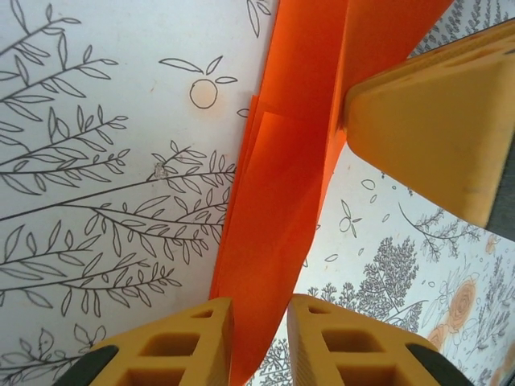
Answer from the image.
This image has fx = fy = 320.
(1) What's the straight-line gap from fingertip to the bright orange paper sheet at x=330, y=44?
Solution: 8.2 cm
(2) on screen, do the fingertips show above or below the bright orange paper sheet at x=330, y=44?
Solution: below
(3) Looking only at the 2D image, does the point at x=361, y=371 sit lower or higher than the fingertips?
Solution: lower
